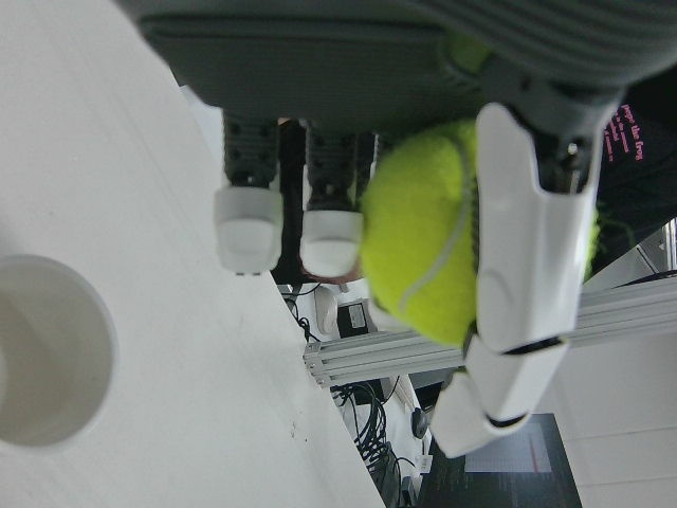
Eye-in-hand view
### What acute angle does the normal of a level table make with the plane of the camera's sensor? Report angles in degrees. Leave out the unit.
18

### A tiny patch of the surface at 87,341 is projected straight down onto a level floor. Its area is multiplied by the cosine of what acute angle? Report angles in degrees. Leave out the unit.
82

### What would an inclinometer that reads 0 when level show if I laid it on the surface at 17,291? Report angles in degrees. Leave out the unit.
87

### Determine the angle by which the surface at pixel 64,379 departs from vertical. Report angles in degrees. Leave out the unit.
6

